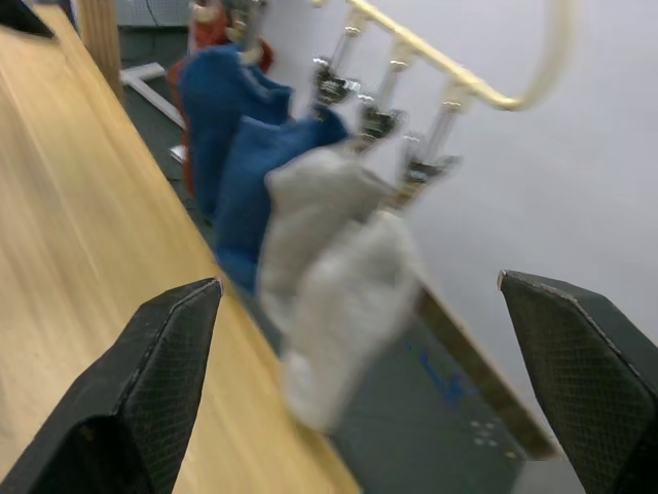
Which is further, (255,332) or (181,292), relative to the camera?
(255,332)

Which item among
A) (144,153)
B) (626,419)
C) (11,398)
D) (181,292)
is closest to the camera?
(626,419)

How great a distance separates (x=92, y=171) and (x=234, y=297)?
0.197 m

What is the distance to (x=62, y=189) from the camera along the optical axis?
360 mm

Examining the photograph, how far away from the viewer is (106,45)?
58.1cm

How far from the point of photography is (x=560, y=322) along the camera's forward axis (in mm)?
77

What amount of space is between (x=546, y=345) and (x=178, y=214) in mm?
360

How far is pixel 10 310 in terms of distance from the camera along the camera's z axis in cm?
28.2

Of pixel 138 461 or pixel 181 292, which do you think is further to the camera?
pixel 181 292

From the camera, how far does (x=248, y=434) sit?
284mm

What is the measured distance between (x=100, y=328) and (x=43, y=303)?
0.046 metres

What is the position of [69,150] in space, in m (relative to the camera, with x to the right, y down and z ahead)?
(-0.262, -0.093, 0.396)

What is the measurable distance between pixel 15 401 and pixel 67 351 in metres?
0.040

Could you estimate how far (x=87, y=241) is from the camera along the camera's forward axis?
1.105 ft

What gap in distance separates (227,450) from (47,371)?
0.133 meters

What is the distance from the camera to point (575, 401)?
0.073 meters

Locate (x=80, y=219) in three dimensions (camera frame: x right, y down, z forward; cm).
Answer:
(-22.0, -2.1, 34.8)

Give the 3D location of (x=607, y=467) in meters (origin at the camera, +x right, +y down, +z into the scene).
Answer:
(0.045, 0.037, 0.065)

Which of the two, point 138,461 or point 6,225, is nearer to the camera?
point 138,461

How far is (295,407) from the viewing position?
29.8 centimetres

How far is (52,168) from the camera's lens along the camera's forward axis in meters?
0.374

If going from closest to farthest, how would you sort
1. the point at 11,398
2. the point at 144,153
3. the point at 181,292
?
the point at 181,292, the point at 11,398, the point at 144,153

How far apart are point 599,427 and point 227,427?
26.7 centimetres
